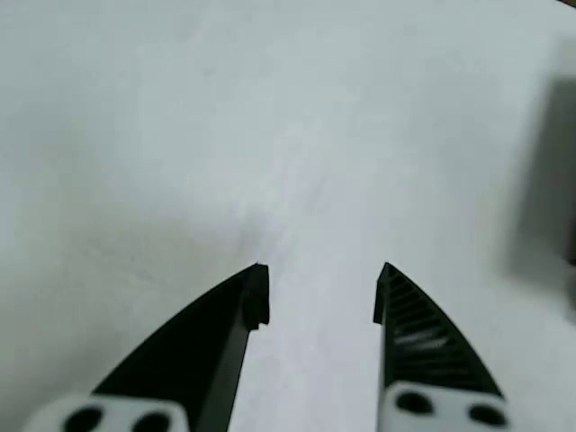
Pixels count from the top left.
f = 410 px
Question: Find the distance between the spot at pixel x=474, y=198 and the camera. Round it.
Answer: 22 cm

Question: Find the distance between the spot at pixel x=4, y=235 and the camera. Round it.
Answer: 19 cm

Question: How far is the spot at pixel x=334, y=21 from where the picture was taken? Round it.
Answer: 27 cm

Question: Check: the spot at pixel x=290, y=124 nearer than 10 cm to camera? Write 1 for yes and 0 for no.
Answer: 0

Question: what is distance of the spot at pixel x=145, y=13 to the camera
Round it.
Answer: 26 cm

